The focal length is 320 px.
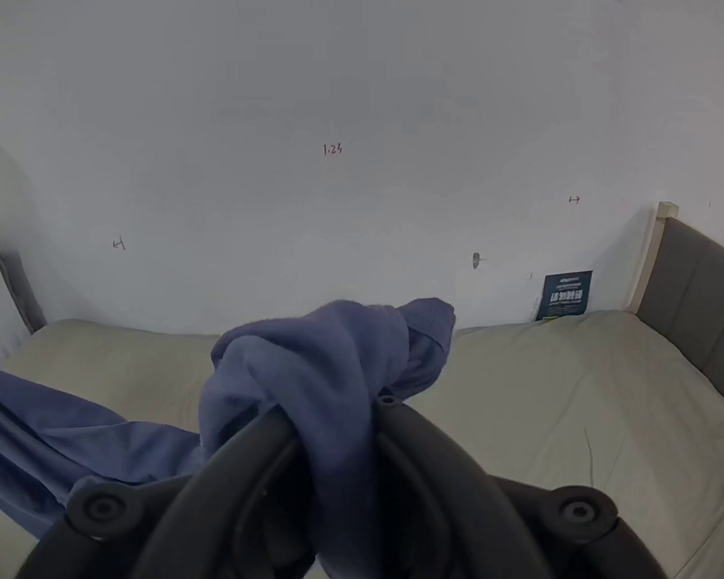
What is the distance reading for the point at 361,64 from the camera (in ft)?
1.78

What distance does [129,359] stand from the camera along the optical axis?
718mm

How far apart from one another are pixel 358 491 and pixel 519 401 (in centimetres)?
63.1

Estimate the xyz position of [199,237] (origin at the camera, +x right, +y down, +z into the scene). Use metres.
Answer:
(-0.407, -0.122, 0.729)

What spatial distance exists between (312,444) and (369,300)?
74.1 cm

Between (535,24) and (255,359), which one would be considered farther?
(535,24)

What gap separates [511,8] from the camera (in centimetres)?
46.5

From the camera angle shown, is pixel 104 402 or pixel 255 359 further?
pixel 104 402

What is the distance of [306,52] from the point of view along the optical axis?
0.53 meters

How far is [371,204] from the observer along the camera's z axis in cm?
69.9

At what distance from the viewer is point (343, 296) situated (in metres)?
0.82

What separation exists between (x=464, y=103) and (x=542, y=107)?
0.20 meters

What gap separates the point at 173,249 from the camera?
0.75 meters

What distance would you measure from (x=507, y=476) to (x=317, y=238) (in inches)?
24.73

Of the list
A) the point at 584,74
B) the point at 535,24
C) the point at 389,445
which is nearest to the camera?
the point at 389,445

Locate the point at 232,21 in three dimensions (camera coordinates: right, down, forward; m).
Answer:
(-0.274, -0.556, 0.477)

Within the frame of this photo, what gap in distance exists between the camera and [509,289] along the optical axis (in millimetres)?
821

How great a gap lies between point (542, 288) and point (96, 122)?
1.30m

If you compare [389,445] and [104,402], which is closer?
[389,445]

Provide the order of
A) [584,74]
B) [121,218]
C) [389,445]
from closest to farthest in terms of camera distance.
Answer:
[389,445] → [584,74] → [121,218]

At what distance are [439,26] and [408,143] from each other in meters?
0.27

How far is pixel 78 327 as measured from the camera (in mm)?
793

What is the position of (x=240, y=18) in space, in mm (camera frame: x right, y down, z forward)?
(-255, -559, 475)
